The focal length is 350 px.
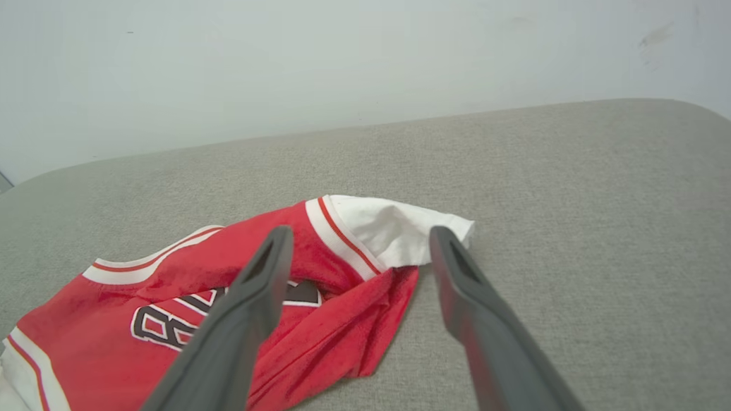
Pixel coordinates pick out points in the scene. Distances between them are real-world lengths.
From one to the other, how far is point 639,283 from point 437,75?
460 millimetres

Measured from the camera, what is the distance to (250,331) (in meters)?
0.074

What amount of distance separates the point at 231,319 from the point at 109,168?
599 millimetres

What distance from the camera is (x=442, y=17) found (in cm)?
53.8

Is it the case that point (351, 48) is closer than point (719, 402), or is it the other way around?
point (719, 402)

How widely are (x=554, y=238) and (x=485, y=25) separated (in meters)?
0.412

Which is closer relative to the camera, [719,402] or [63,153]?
[719,402]

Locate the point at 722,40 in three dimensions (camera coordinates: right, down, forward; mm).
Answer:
(545, -253, 509)

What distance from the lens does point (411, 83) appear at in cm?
60.5

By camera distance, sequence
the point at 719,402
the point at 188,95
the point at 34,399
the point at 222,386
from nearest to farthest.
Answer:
the point at 222,386 < the point at 719,402 < the point at 34,399 < the point at 188,95

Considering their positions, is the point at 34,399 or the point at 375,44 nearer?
the point at 34,399

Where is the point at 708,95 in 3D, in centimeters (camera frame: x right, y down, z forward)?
(57.0, -18.4, 56.1)

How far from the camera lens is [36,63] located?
2.118 feet

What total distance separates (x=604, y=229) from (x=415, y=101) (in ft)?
1.392

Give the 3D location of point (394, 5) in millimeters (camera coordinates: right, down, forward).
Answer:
(44, -307, 533)

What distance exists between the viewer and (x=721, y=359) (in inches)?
7.26

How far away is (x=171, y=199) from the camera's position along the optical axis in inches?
15.70

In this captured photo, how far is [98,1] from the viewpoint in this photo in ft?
1.857

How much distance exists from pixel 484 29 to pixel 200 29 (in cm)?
46.8

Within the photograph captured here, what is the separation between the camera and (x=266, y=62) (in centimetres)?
60.5

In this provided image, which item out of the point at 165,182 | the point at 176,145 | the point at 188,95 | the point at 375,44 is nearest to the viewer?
the point at 165,182

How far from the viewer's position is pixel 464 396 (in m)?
0.194

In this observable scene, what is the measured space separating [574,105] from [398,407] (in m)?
0.428
